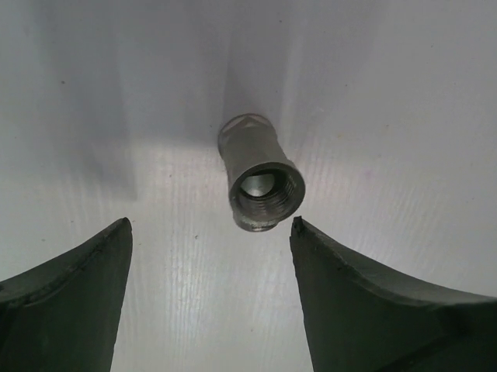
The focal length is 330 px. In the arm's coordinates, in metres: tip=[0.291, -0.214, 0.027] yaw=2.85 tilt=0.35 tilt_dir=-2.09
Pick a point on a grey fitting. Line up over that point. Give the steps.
Grey fitting: at (267, 208)
Where the gripper would land: (208, 201)
Offset right in the image: about 0.020 m
Offset up in the image: about 0.021 m, ignoring height (the point only appears below the landing spot because of the viewpoint)
Image right, in the arm's axes = (cos(yaw), sin(yaw)) = (cos(2.85), sin(2.85)) = (-0.958, 0.287)
Image up, in the arm's axes = (-sin(yaw), cos(yaw)) = (-0.287, -0.958)
Move = offset right * image right + offset up * image up = 0.020 * (-0.958, 0.287) + 0.021 * (-0.287, -0.958) = (-0.025, -0.014) m
Goal = tip + move = (0.291, -0.214) + (-0.025, -0.014) = (0.266, -0.228) m
Distance to move = sqrt((-0.025)^2 + (-0.014)^2) = 0.029 m
Already lined up (within 0.02 m)? 0.029 >= 0.02, so no
